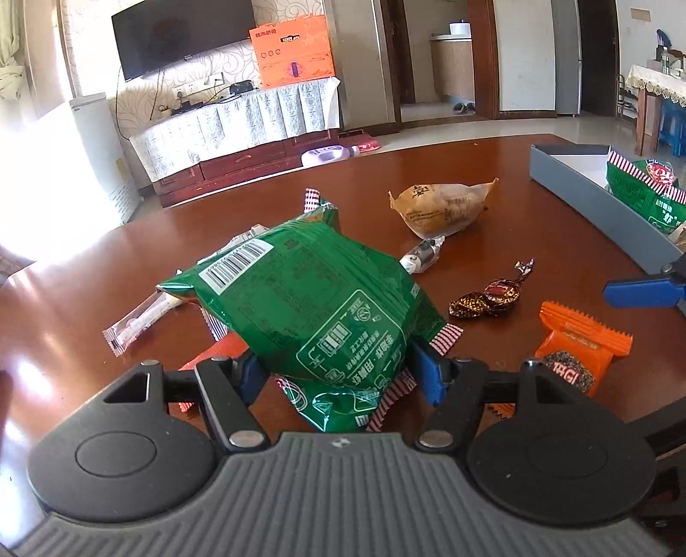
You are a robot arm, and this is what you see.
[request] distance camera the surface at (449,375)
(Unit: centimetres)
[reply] 10.2 centimetres
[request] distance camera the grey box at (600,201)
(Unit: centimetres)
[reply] 23.3 centimetres
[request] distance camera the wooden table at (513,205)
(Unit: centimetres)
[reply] 30.9 centimetres
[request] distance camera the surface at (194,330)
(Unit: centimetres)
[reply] 22.8 centimetres
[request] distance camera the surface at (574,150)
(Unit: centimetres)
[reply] 33.5 centimetres
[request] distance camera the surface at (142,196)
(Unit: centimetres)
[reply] 203.7 centimetres
